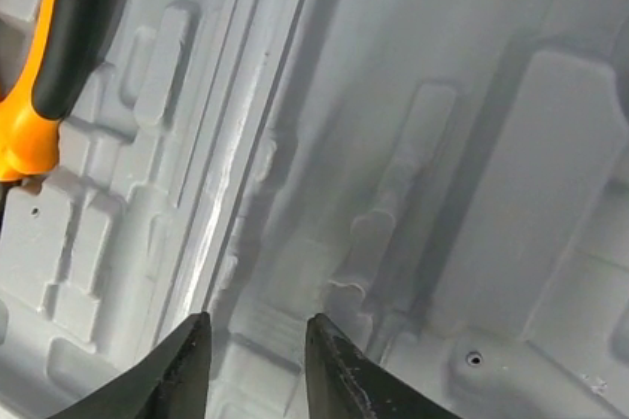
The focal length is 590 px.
Measured against the claw, the shallow grey plastic tray at (425, 118) lies right.
Measured against the claw, the pliers lie left.
The forward offset of the pliers from the gripper's fingertips along the tool axis is 6.1cm.
The approach-axis offset between the TCP and the shallow grey plastic tray at (425, 118) is 4.1cm.
